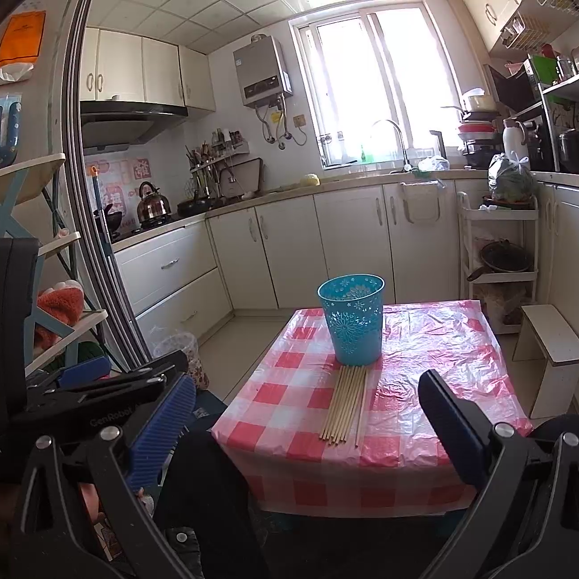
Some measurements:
Right or left: which direction should I push the kettle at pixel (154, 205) to widen its gap from the photo's centre line?
[A] right
[B] left
B
Rotate the picture 90 degrees clockwise: which edge, bottom or top, is the kettle now closer to?
[A] top
[B] bottom
A
Which half of the picture (right or left) would you mask so that the part of the red-and-white checked cover at pixel (399, 471) stays visible?
[A] left
[B] right
A
